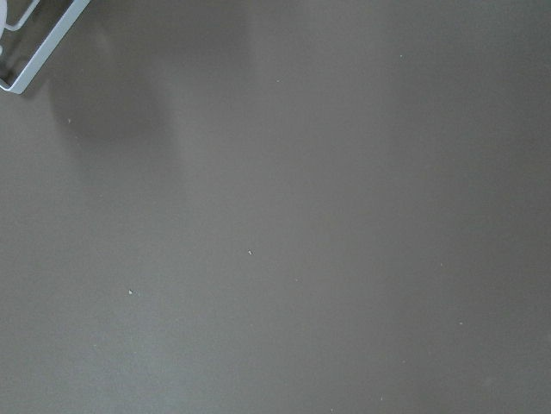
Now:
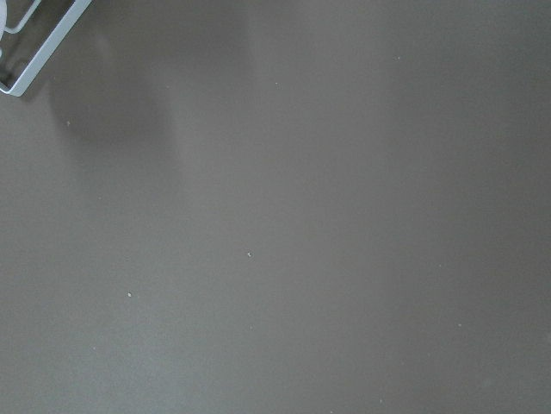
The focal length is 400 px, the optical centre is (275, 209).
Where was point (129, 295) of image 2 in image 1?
[130, 293]
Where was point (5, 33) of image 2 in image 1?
[6, 30]
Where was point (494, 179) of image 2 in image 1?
[495, 178]
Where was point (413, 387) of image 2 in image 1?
[413, 386]
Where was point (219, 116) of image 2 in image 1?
[220, 114]
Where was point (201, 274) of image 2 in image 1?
[201, 272]
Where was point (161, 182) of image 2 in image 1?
[162, 180]
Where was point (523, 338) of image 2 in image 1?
[524, 337]
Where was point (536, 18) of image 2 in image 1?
[539, 16]
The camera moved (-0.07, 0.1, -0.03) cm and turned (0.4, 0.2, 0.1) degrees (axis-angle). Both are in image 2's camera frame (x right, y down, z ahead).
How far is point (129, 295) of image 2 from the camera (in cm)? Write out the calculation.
In image 1: (130, 293)
Lens distortion: small
With the camera's turn undone = (130, 293) rotated by (-0.4, -0.2, -0.1) degrees = (128, 296)
Shift in x = 128 - 129 = -1 px, too small to triangulate
Depth by eye ≈ 34.7 cm
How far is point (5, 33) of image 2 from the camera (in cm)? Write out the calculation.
In image 1: (6, 30)
Lens distortion: small
With the camera's turn undone = (6, 30) rotated by (-0.4, -0.2, -0.1) degrees = (4, 33)
Shift in x = 4 - 5 = -1 px, too small to triangulate
Depth by eye ≈ 32.7 cm
